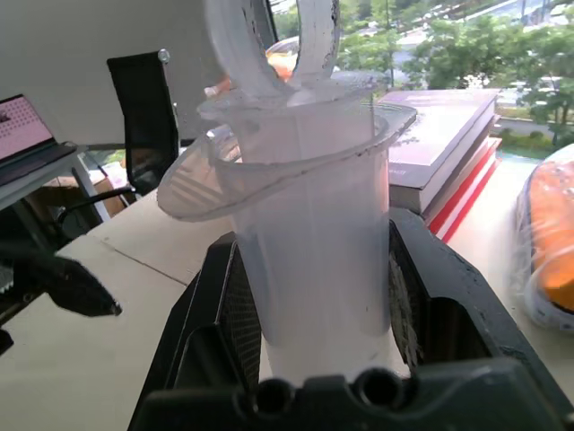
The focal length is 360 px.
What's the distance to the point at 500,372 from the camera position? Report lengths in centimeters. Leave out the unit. 5.5
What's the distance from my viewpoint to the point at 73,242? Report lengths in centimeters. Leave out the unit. 58.6
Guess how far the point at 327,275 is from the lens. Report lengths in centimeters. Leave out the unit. 7.5
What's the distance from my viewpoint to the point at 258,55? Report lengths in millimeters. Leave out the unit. 66
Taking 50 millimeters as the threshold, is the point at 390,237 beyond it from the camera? yes
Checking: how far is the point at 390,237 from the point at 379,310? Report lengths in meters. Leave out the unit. 0.017
